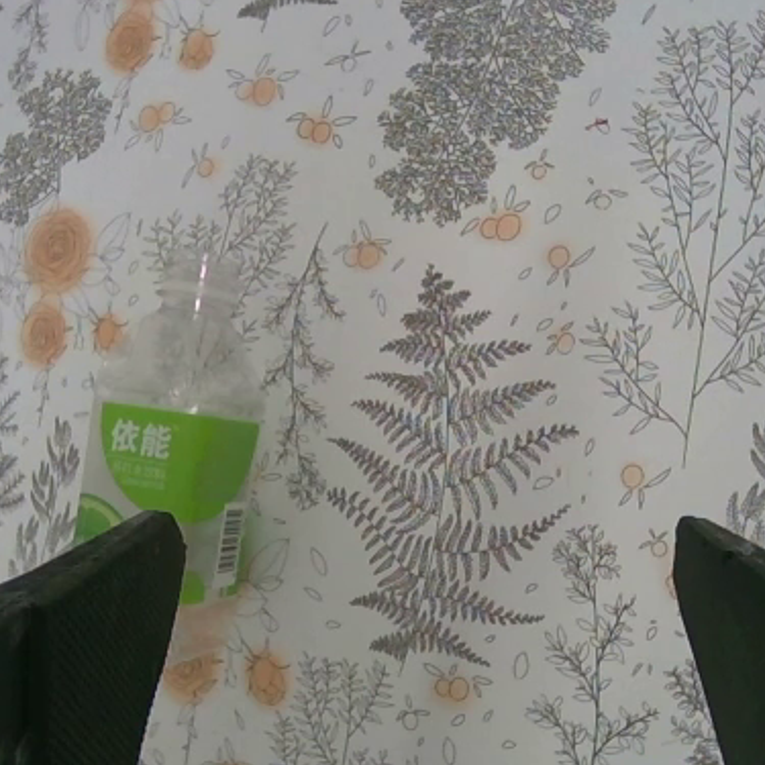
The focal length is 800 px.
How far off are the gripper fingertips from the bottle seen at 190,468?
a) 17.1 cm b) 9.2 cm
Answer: a)
